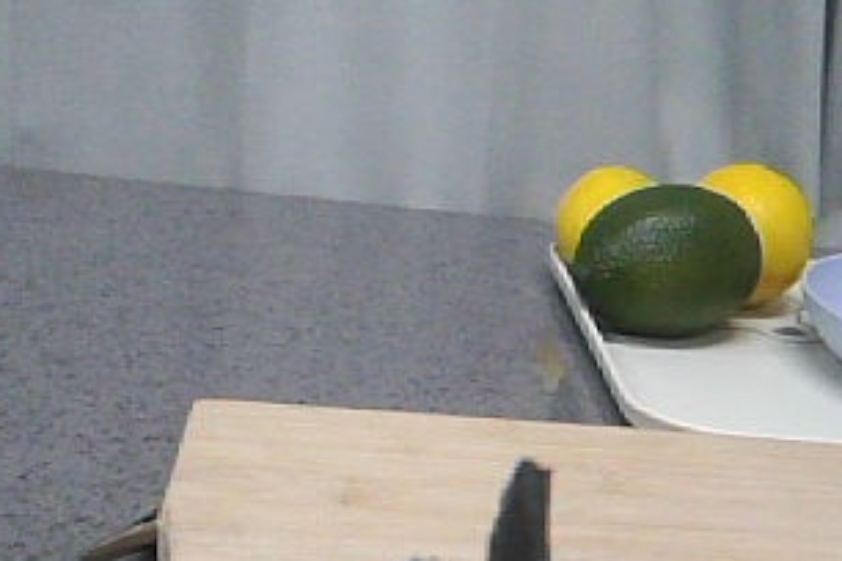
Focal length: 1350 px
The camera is 17 centimetres above the work surface.
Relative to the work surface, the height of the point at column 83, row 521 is 0 centimetres.
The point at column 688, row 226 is 6 centimetres above the work surface.
